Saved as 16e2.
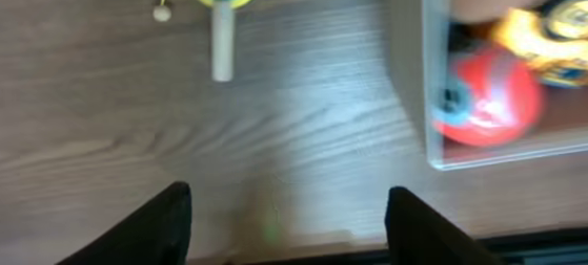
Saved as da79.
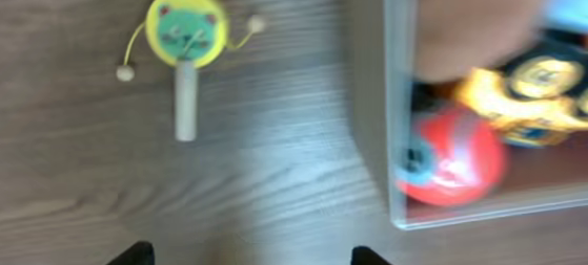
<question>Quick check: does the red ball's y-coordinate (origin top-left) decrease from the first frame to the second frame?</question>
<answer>no</answer>
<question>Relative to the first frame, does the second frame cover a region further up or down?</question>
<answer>up</answer>
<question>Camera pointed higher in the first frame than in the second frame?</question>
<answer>no</answer>
